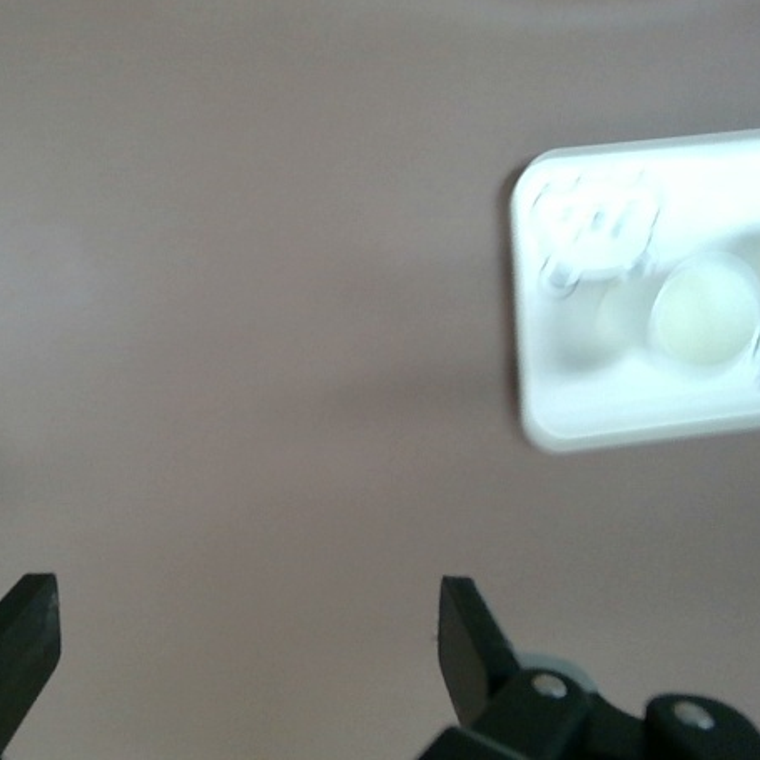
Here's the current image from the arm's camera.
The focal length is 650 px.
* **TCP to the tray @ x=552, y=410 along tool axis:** 34.1 centimeters
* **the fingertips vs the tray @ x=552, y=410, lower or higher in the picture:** Lower
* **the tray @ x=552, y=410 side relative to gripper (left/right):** Right
